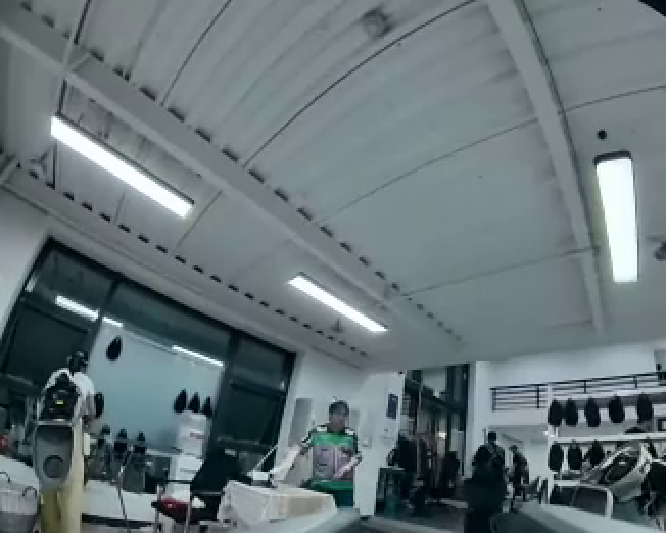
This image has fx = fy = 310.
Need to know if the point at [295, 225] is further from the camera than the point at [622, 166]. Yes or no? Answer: Yes.
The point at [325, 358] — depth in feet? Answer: The point at [325, 358] lies at roughly 15.2ft from the camera.
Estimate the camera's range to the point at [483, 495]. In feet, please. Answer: From where the picture was taken, the point at [483, 495] is about 7.4ft away.
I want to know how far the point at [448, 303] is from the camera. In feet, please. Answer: The range from the camera to the point at [448, 303] is 10.5ft.
